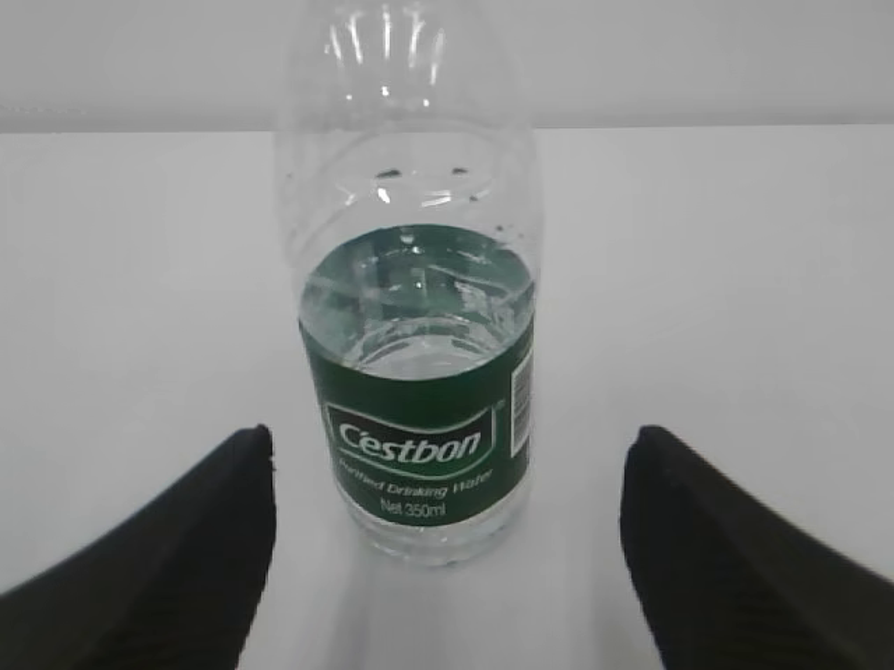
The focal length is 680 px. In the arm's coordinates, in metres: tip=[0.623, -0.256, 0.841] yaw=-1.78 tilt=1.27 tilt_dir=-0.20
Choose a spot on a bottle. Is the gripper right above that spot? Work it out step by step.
Bottle: at (414, 419)
Where the gripper would land: (455, 651)
Error right in the picture ≈ -0.007 m
Error up in the picture ≈ 0.025 m
Picture right, in the arm's axes = (cos(yaw), sin(yaw)) = (cos(-1.78), sin(-1.78)) = (-0.208, -0.978)
Picture up, in the arm's axes = (-sin(yaw), cos(yaw)) = (0.978, -0.208)
Move = error right × picture right + error up × picture up = -0.007 × (-0.208, -0.978) + 0.025 × (0.978, -0.208) = (0.026, 0.002) m
Goal = tip + move = (0.623, -0.256) + (0.026, 0.002) = (0.649, -0.254) m
Distance to move = √(0.026² + 0.002²) = 0.026 m
Lined up (within 0.02 m)? 0.026 ≥ 0.02, so no
